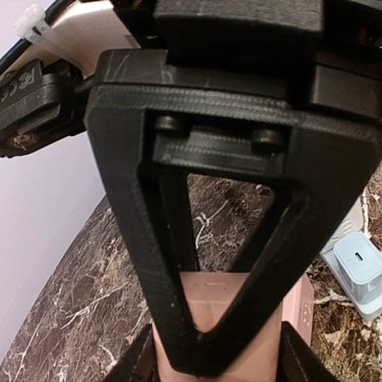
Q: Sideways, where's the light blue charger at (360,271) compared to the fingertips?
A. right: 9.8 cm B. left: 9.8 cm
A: A.
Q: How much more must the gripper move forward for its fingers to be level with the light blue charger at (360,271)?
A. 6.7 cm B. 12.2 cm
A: A.
